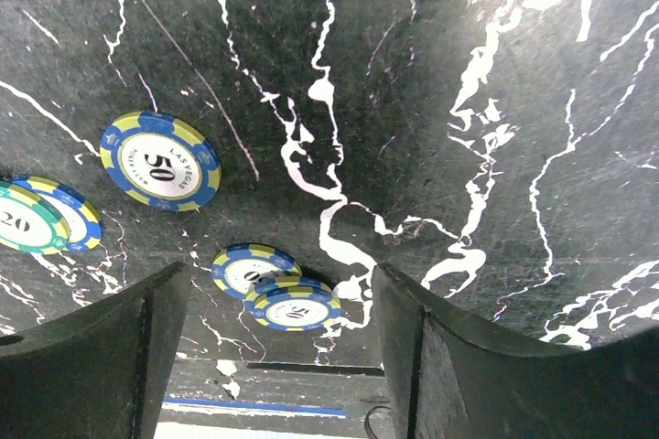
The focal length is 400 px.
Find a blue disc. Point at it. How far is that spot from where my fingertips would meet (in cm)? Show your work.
Where the fingertips would meet: at (278, 270), depth ≈ 14.9 cm
Blue disc: at (159, 157), depth ≈ 12.9 cm
Ahead = object depth − fingertip depth = 12.9 − 14.9 = -2.0 cm
Right of the fingertips ≈ -3.7 cm
Down from the fingertips ≈ -3.9 cm
Straight-line distance = √(ahead² + right² + down²) = √((-2.0)² + (-3.7)² + (-3.9)²) = 5.7 cm
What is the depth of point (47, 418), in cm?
6.6
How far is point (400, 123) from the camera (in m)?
0.115
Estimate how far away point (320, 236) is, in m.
0.154
